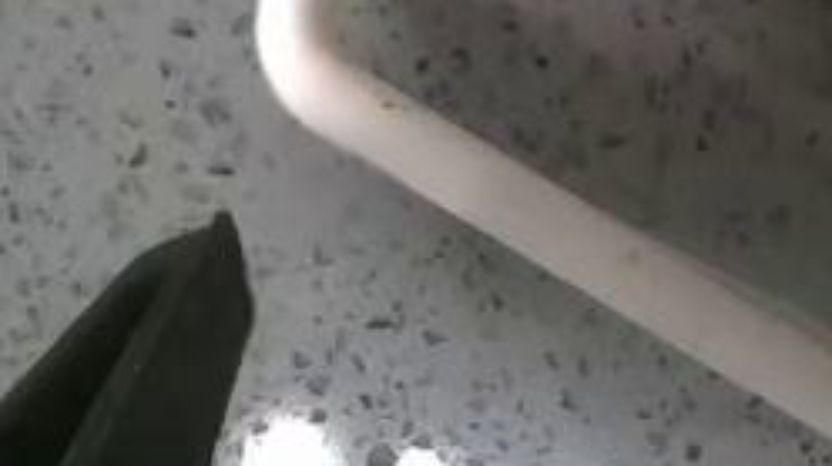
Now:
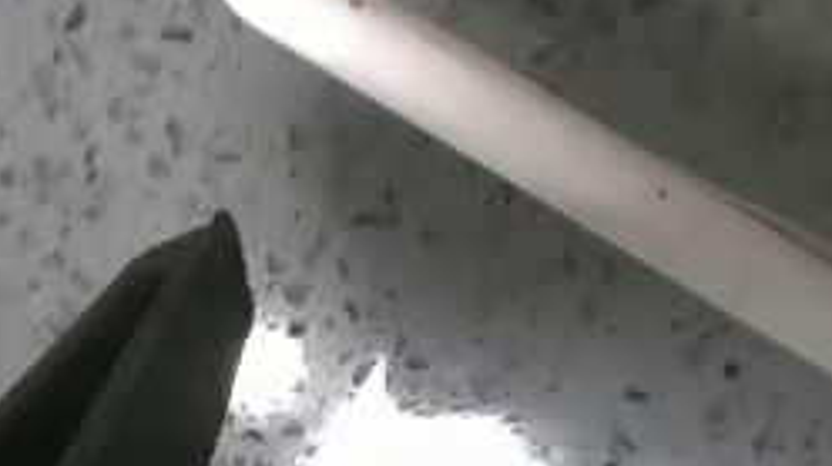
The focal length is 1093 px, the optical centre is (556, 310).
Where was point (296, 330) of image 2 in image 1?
[318, 417]
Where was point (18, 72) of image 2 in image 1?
[89, 201]
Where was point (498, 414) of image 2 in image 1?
out of view
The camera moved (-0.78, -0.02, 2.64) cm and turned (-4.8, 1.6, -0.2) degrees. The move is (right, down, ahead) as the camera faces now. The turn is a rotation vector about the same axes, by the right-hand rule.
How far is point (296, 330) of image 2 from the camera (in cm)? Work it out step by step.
In image 1: (318, 417)
Lens distortion: small
Without the rotation = (318, 417) rotated by (4.8, -1.6, 0.2) degrees = (287, 325)
Disparity in x = 287 - 296 = -9 px, too small to triangulate
Depth by eye ≈ 15.9 cm
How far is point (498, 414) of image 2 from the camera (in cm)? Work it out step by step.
In image 1: out of view, so can't triangulate
Depth by eye ≈ 16.1 cm
